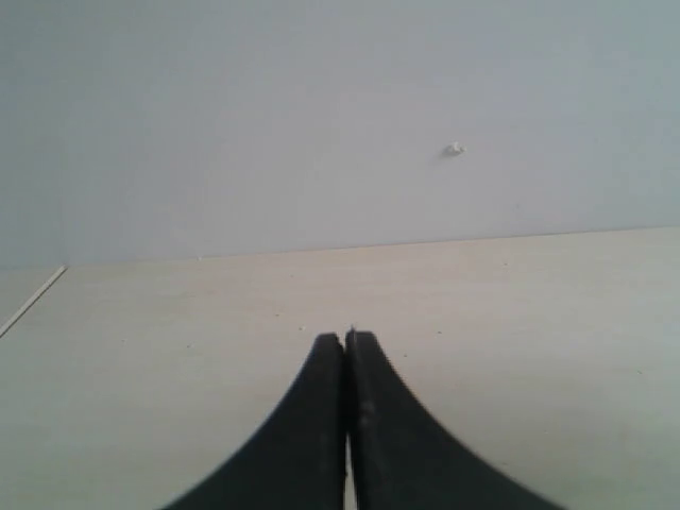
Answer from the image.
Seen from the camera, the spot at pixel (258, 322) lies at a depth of 55.7 centimetres.
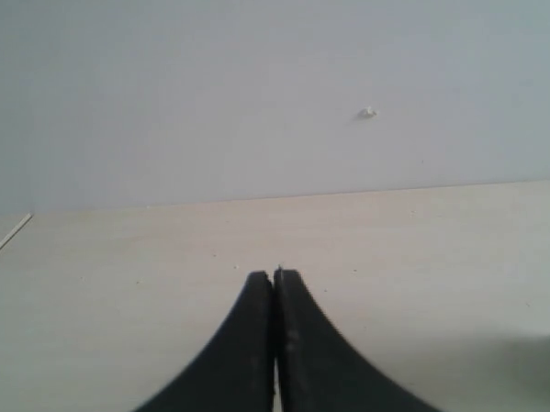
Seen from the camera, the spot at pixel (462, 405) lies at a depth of 35.5 centimetres.
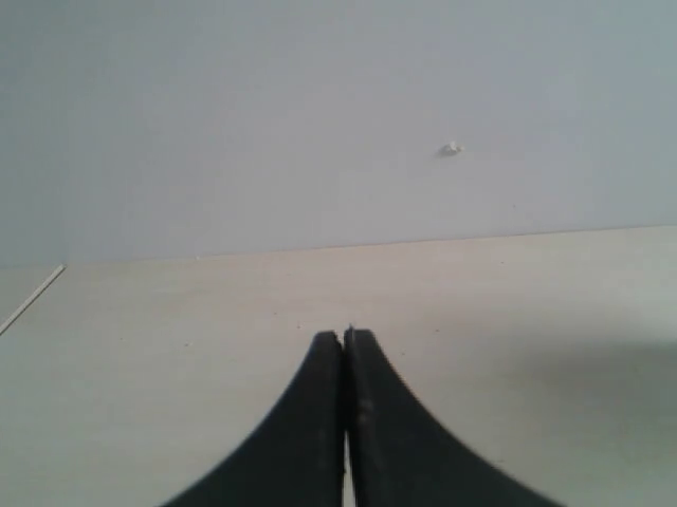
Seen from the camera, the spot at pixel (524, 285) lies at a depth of 58.1 centimetres.
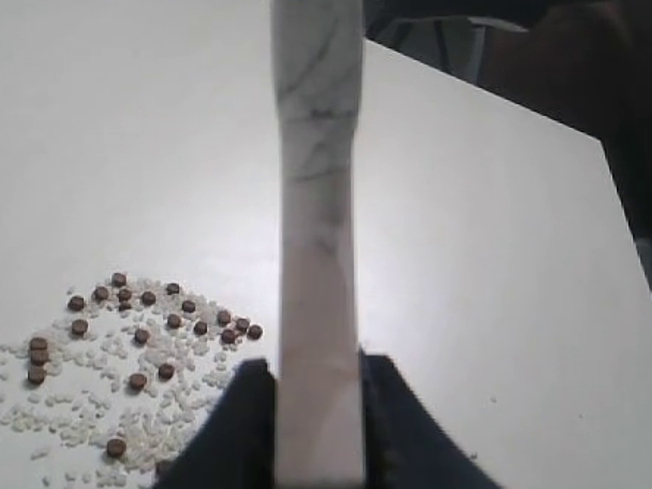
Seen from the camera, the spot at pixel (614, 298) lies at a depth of 57.0 centimetres.
